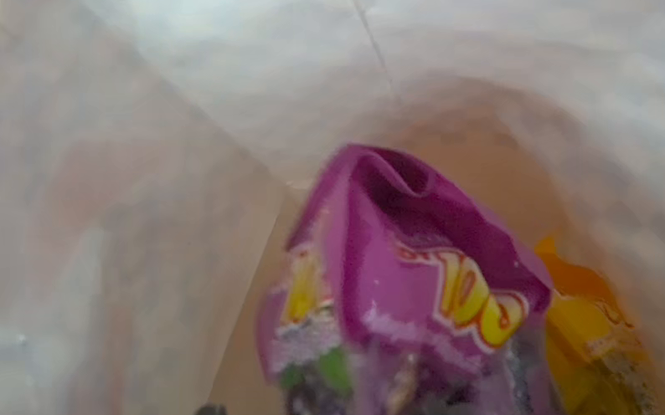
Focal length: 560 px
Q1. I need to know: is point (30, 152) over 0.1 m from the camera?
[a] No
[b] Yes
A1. [b] Yes

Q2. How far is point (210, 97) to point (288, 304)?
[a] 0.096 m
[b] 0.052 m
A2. [a] 0.096 m

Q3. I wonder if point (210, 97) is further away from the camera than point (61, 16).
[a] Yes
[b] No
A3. [a] Yes

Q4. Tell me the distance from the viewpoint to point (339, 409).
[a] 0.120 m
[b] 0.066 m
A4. [a] 0.120 m

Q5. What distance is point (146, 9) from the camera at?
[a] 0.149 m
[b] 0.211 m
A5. [a] 0.149 m

